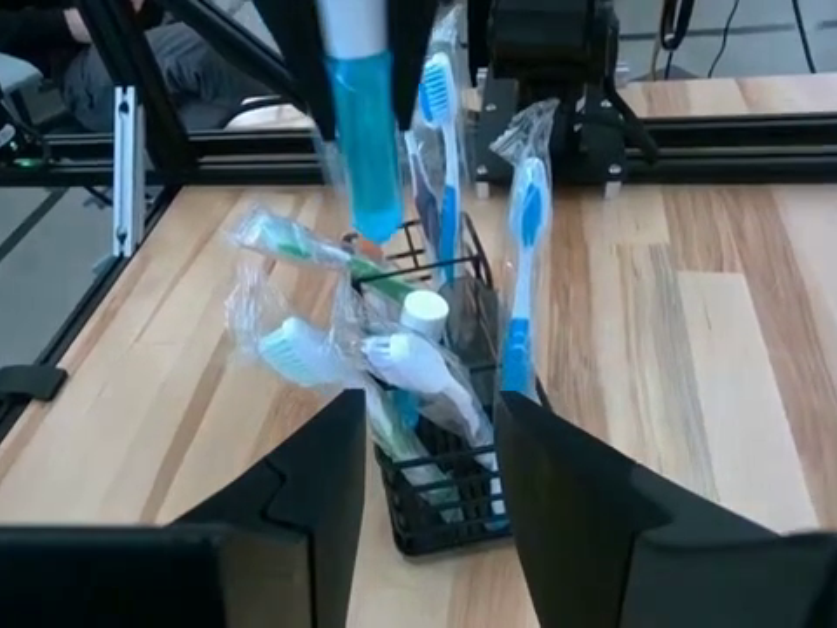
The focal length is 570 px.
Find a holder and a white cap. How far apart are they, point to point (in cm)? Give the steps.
Holder: pixel (424, 534), depth ≈ 28.3 cm
White cap: pixel (424, 313), depth ≈ 28.1 cm
Difference across the image ≈ 11.1 cm
Depth difference = 28.3 - 28.1 = 0.2 cm
Total distance = √(difference across the image² + depth difference²) = √(11.1² + 0.2²) = 11.1 cm
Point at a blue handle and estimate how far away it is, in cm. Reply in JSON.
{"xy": [518, 339], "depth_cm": 23.2}
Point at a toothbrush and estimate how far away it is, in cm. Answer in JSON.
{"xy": [436, 86], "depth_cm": 26.2}
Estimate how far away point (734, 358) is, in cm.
34.9
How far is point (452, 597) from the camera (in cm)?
28.1
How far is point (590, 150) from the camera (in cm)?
46.3
